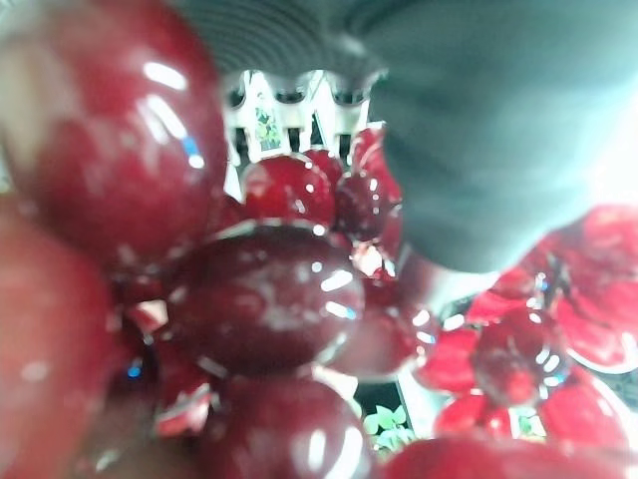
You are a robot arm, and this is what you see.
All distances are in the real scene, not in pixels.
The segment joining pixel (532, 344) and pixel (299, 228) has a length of 3 in.
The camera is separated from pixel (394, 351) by 3 in.
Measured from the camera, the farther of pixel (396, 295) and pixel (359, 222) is pixel (359, 222).
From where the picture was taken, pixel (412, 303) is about 3 in away.
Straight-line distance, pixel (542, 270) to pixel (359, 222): 2 in.
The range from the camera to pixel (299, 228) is 3 in.
